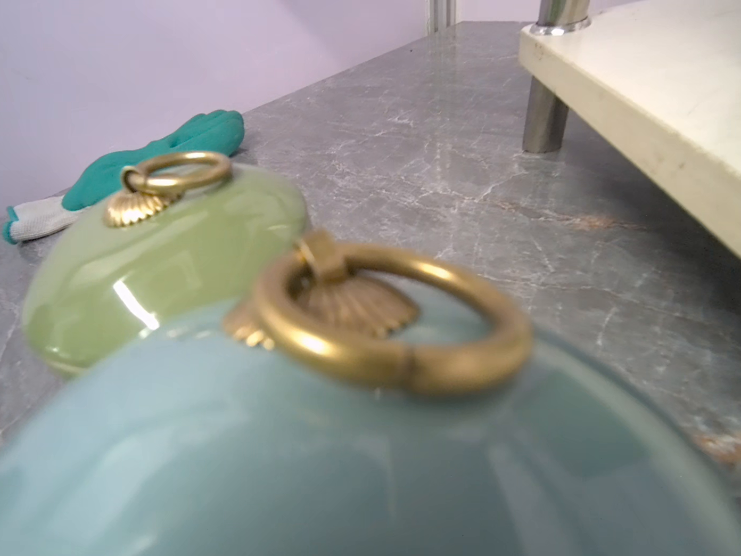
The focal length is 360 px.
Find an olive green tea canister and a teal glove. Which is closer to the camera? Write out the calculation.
Olive green tea canister: pixel (167, 249), depth ≈ 8.0 cm
Teal glove: pixel (213, 131), depth ≈ 34.2 cm
Comparison: 8.0 < 34.2
Closer: olive green tea canister
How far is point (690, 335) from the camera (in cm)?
13.3
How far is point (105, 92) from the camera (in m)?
0.402
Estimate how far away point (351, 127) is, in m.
0.347
